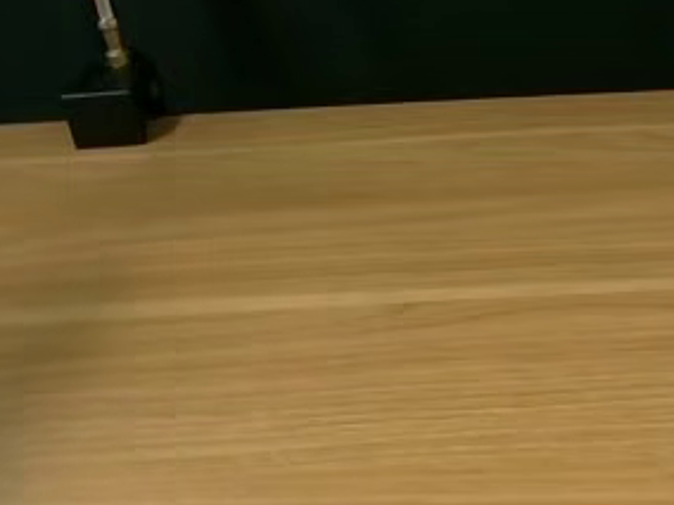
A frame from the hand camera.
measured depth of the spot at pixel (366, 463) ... 32.7 cm
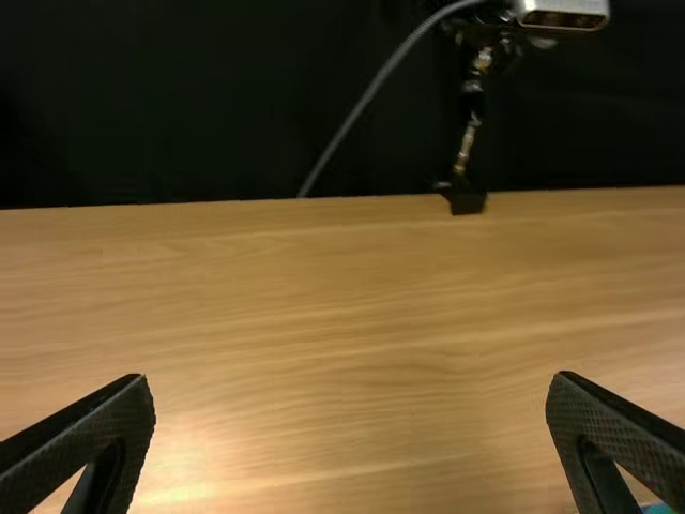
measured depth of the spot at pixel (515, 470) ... 33.9 cm
